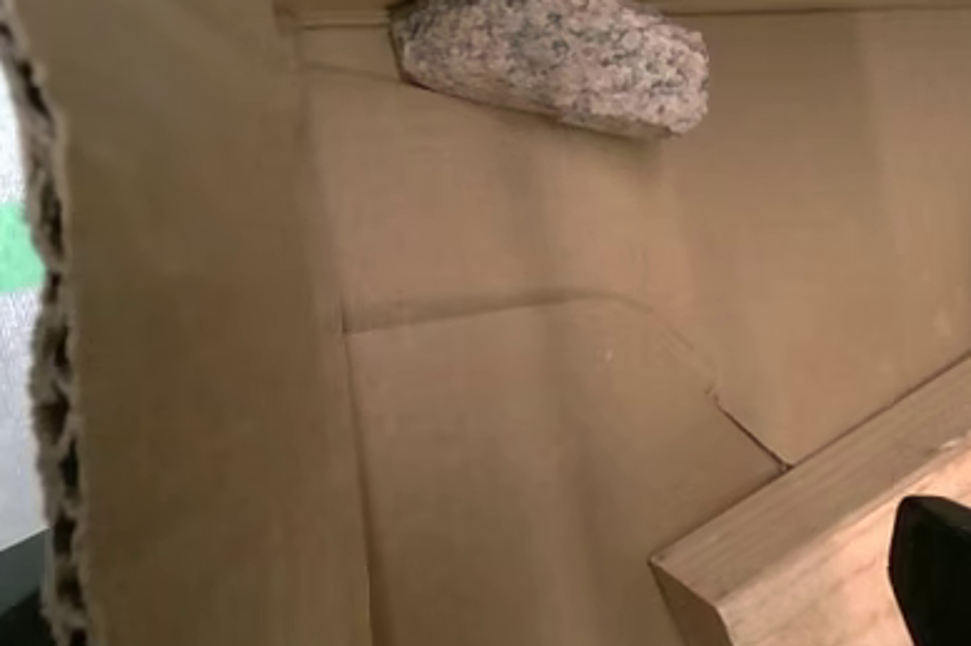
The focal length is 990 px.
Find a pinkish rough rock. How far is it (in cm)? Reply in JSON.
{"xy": [540, 41], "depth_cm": 20.5}
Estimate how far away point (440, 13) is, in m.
0.211
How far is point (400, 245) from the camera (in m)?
0.230
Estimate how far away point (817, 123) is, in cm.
25.8
